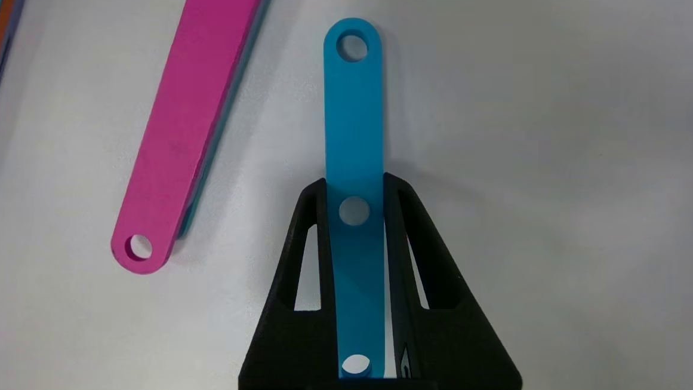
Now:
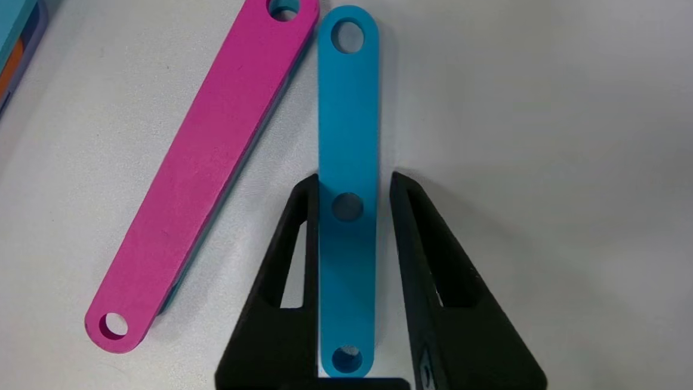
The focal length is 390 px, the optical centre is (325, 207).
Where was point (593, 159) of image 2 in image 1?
[578, 20]
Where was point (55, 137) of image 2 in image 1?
[58, 77]
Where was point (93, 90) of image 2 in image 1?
[87, 24]
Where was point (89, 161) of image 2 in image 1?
[93, 95]
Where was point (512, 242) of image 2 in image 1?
[509, 117]
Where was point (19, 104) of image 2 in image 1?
[20, 49]
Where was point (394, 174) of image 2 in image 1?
moved
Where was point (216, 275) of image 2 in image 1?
[228, 190]
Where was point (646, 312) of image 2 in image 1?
[651, 170]
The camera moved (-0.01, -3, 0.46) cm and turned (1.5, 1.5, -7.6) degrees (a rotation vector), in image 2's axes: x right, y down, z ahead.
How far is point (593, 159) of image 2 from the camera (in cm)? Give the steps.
In image 1: (578, 20)
Lens distortion: small
Corrected for the turn = (578, 20) rotated by (-1.5, -1.5, 7.6) degrees = (582, 69)
Disparity in y = 69 - 159 = -90 px
Pixels from centre = 69 - 207 = -138 px
Depth = (focal length * move down - pixels from centre * move ahead) / disparity = (390 * (-3) - (-138) * 0.46) / (-90) = (-1170 - (-63.48)) / (-90) = -1106.52 / (-90) = 12.3 cm
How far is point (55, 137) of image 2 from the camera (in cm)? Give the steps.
In image 1: (58, 77)
Lens distortion: small
Corrected for the turn = (58, 77) rotated by (-1.5, -1.5, 7.6) degrees = (65, 51)
Disparity in y = 51 - 137 = -86 px
Pixels from centre = 51 - 207 = -156 px
Depth = (focal length * move down - pixels from centre * move ahead) / disparity = (390 * (-3) - (-156) * 0.46) / (-86) = (-1170 - (-71.76)) / (-86) = -1098.24 / (-86) = 12.8 cm
